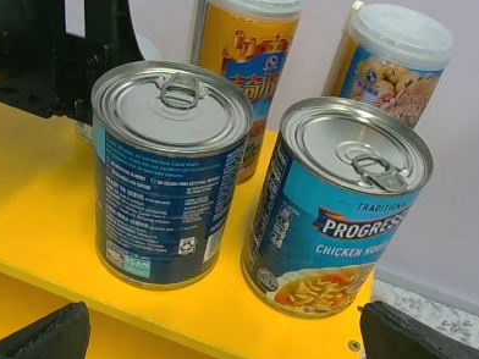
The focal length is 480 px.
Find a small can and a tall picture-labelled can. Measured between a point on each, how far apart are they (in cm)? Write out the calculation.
Small can: at (350, 170), depth: about 25.0 cm
Tall picture-labelled can: at (249, 5), depth: about 28.3 cm
Offset in the image plane: about 11.6 cm
Depth offset = 28.3 - 25.0 = 3.3 cm
Distance = sqrt(offset in the image plane^2 + depth offset^2) = sqrt(11.6^2 + 3.3^2) = 12.1 cm
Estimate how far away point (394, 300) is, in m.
0.81
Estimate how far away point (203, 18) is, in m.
0.30
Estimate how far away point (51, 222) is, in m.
0.33
